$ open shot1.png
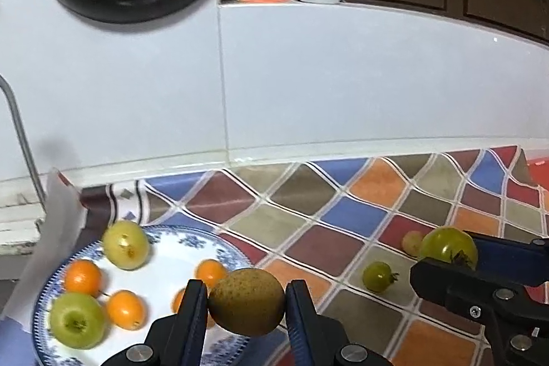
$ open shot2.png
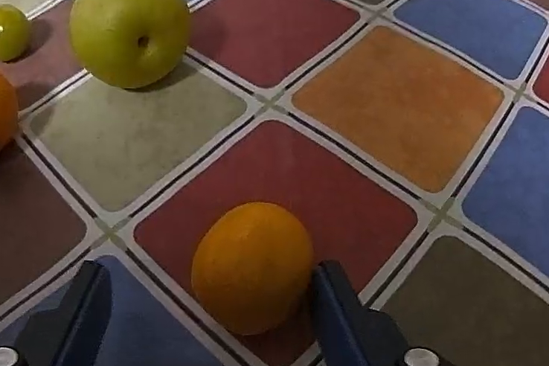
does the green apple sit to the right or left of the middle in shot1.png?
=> left
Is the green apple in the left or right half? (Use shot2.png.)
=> left
